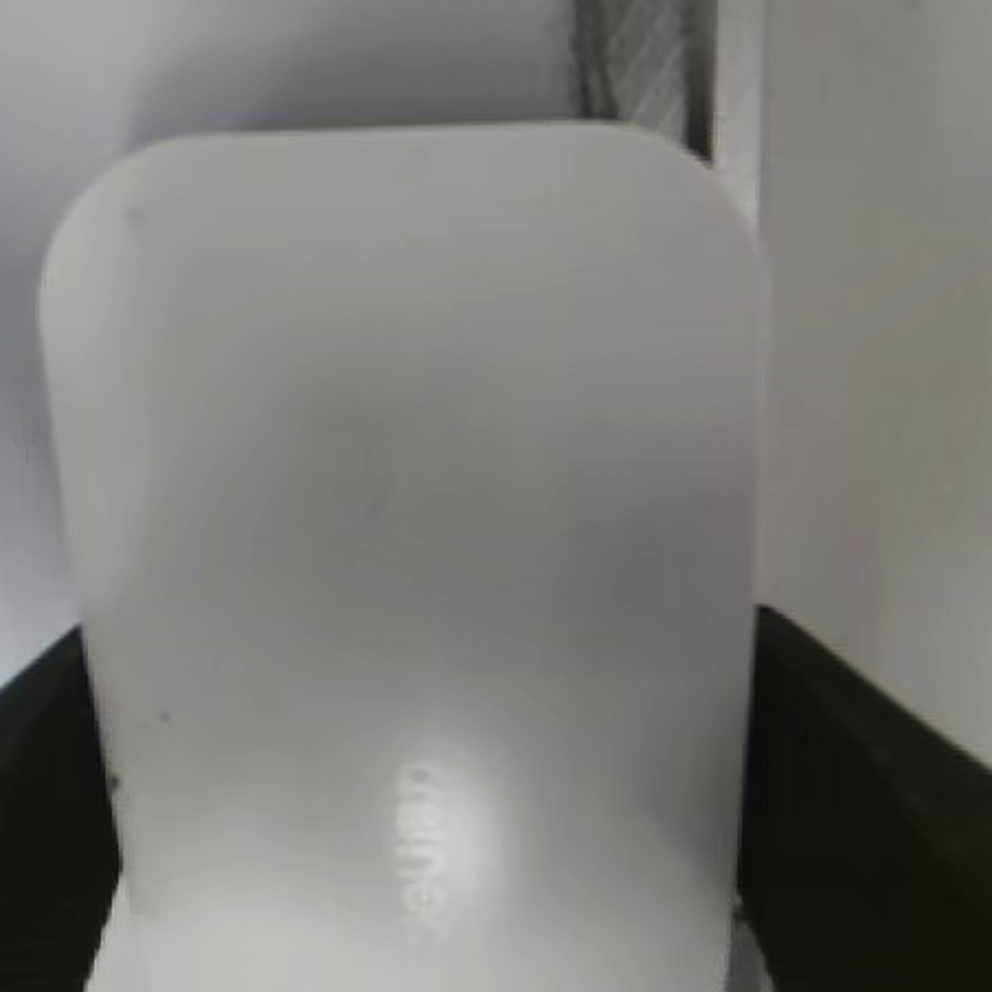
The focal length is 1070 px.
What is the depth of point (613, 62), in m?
0.12
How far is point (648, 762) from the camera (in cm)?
10.0
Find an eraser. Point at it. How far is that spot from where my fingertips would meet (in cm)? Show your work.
Where the fingertips would meet: pixel (422, 683), depth ~ 12.1 cm
Eraser: pixel (409, 411), depth ~ 8.9 cm
Ahead = object depth - fingertip depth = 8.9 - 12.1 = -3.2 cm
Right of the fingertips ~ -0.1 cm
Down from the fingertips ~ -2.9 cm
Distance = sqrt(ahead**2 + right**2 + down**2) = sqrt((-3.2)**2 + (-0.1)**2 + (-2.9)**2) = 4.3 cm
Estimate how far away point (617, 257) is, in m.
0.09
